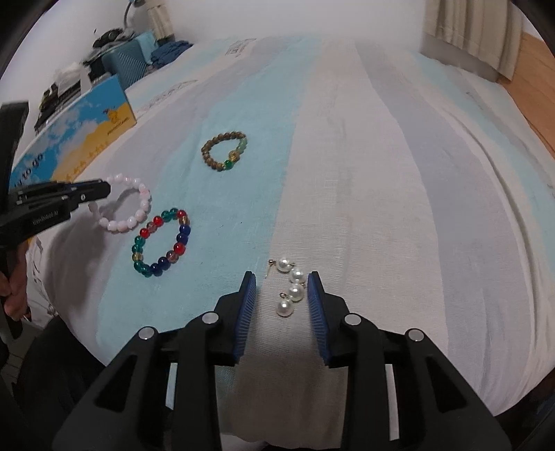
Pixel [383, 192] sits 7.2 inches from the camera.
In this image, the depth of pixel [425, 260] is roughly 5.6 inches.
Pixel [260, 321] lies at roughly 5.1 inches from the camera.
